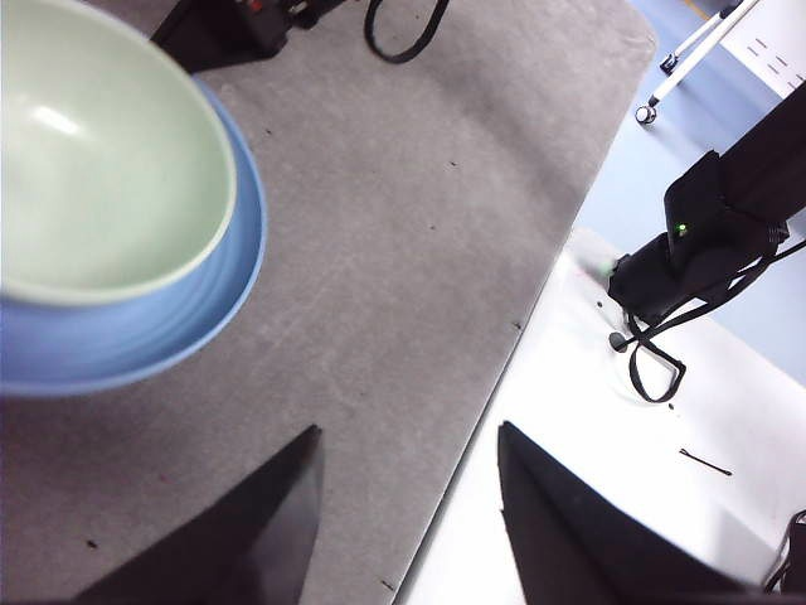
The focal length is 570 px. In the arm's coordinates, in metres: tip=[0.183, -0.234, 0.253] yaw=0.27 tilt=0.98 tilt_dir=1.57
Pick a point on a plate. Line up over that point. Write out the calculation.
Plate: at (190, 304)
Where the gripper would land: (259, 579)
Error right in the picture ≈ -0.061 m
Error up in the picture ≈ 0.126 m
Picture right, in the arm's axes = (cos(yaw), sin(yaw)) = (cos(0.27), sin(0.27)) = (0.964, 0.267)
Picture up, in the arm's axes = (-sin(yaw), cos(yaw)) = (-0.267, 0.964)
Move = error right · picture right + error up · picture up = -0.061 · (0.964, 0.267) + 0.126 · (-0.267, 0.964) = (-0.092, 0.105) m
New position = tip + move = (0.183, -0.234) + (-0.092, 0.105) = (0.091, -0.129) m
Length of the move = √((-0.092)² + 0.105²) = 0.140 m
Lined up to begin with (within 0.02 m)? 0.140 ≥ 0.02, so no
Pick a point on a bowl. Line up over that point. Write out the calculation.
Bowl: at (102, 151)
Where the gripper would land: (259, 579)
Error right in the picture ≈ -0.115 m
Error up in the picture ≈ 0.178 m
Picture right, in the arm's axes = (cos(yaw), sin(yaw)) = (cos(0.27), sin(0.27)) = (0.964, 0.267)
Picture up, in the arm's axes = (-sin(yaw), cos(yaw)) = (-0.267, 0.964)
Move = error right · picture right + error up · picture up = -0.115 · (0.964, 0.267) + 0.178 · (-0.267, 0.964) = (-0.158, 0.141) m
New position = tip + move = (0.183, -0.234) + (-0.158, 0.141) = (0.025, -0.093) m
Length of the move = √((-0.158)² + 0.141²) = 0.212 m
Lined up to begin with (within 0.02 m)? 0.212 ≥ 0.02, so no
